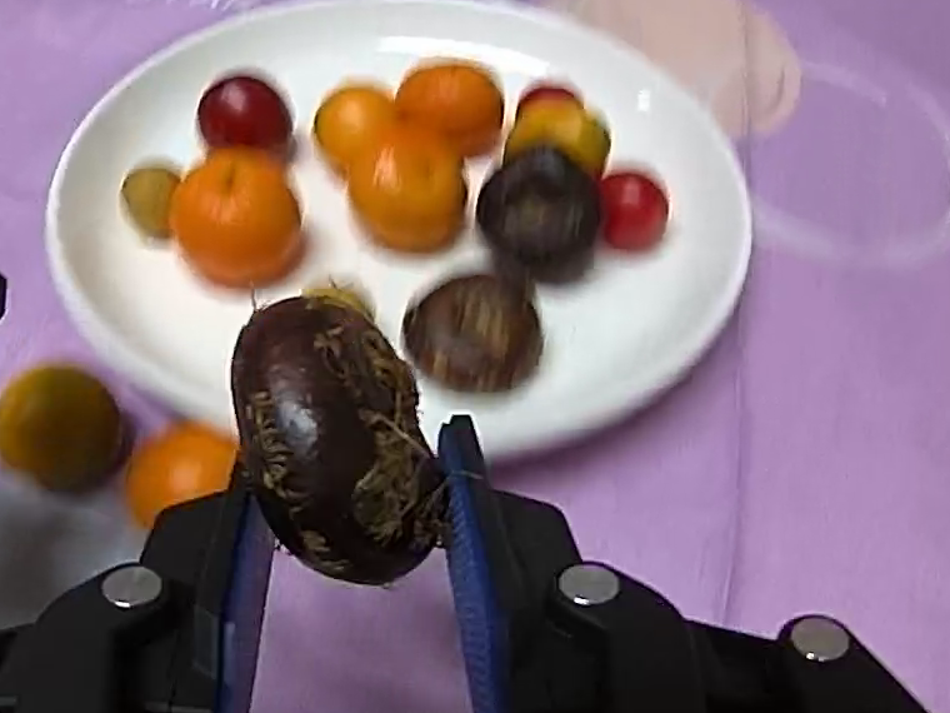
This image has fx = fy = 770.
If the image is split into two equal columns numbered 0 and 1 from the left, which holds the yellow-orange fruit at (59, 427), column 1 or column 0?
column 0

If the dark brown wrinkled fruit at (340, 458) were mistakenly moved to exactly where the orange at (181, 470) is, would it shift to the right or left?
left

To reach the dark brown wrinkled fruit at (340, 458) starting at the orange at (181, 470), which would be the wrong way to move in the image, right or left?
left

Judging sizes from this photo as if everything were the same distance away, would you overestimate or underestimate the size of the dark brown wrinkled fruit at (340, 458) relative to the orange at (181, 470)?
overestimate

